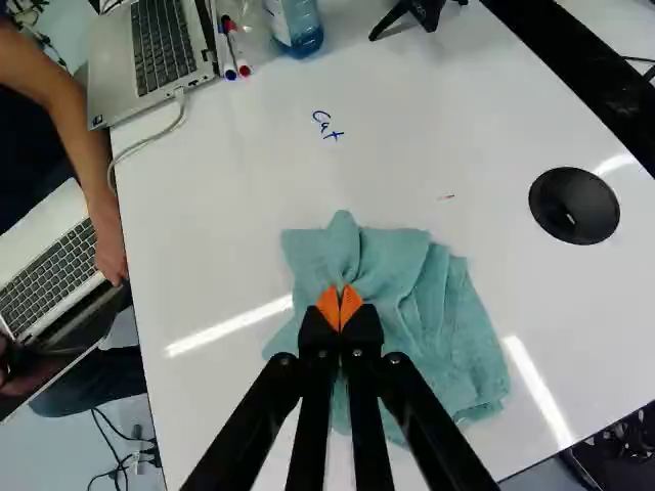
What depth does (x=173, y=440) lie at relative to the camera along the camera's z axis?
23.6 cm

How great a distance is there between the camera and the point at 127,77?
15.17 inches

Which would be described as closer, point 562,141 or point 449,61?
point 562,141

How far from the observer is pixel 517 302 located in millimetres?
232

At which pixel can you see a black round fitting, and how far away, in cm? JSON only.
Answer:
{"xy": [573, 205], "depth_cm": 24.9}

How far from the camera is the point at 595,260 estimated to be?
0.762 ft

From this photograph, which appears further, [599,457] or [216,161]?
[599,457]

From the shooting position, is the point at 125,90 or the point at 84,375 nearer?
the point at 125,90

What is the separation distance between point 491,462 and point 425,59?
0.461 metres

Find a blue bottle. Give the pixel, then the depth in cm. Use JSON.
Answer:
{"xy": [298, 25], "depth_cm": 32.0}

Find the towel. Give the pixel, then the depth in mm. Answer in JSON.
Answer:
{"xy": [450, 339], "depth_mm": 215}

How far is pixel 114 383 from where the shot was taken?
61.6 cm

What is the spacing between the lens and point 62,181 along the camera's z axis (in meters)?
0.486

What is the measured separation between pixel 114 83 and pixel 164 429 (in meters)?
0.518

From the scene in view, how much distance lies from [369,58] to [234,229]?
0.306m

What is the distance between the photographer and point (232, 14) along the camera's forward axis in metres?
0.407

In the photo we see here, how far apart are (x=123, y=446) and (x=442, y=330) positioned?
57.32 inches

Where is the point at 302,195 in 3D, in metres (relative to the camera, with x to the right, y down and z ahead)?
(-0.042, -0.073, 0.299)

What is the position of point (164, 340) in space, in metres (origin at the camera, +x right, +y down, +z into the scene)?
(-0.191, 0.093, 0.267)

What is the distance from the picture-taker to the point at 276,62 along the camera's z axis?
367 mm
